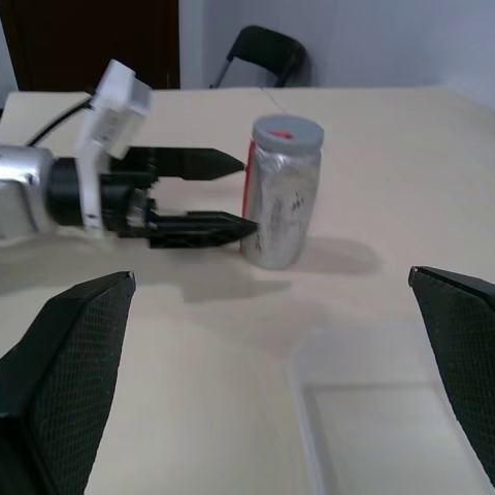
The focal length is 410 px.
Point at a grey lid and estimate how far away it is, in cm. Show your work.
Position in the image: (289, 134)
Edges: (253, 134), (323, 134)
Size in the image = 323 − 253 = 70 px
Physical size ≈ 4.8 cm
Depth = focal length × physical size ÷ size in the image = 410 × 4.8 ÷ 70 = 28.1 cm
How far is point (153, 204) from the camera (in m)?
0.273
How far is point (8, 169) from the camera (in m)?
0.257
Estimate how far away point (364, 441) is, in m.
0.214
